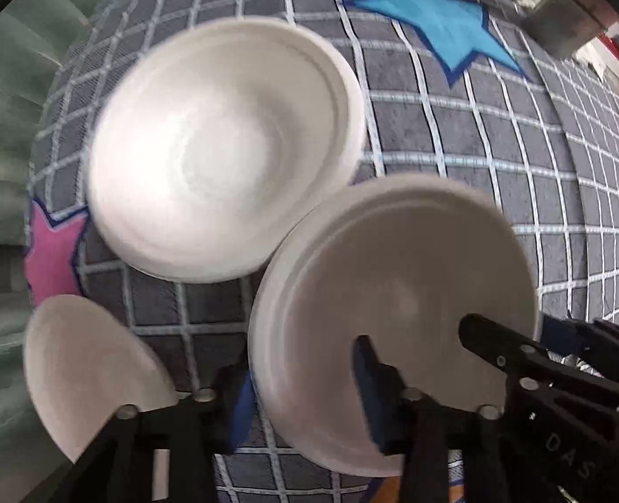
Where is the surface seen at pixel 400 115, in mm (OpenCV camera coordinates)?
(59, -90, 154)

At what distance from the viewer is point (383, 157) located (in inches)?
6.03

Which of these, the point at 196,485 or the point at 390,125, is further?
the point at 390,125

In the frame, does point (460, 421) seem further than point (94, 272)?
No

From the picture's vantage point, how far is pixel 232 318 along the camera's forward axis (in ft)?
0.481

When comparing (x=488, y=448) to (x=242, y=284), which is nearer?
(x=488, y=448)

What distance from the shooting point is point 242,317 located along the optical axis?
146 mm

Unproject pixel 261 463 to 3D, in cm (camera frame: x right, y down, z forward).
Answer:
(-3.3, 14.1, 13.8)

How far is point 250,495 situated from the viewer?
0.448 ft

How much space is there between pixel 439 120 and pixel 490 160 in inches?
1.77

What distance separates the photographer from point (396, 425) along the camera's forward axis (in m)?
0.065

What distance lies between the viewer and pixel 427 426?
0.057 metres

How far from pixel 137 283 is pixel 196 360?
0.205 ft

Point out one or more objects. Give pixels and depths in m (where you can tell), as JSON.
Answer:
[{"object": "grey container", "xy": [564, 19]}, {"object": "grey checked tablecloth", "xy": [468, 121], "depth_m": 0.151}]

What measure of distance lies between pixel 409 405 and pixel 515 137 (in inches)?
7.95

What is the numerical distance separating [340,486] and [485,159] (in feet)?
0.827

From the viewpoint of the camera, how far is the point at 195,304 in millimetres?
147

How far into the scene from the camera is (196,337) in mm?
147
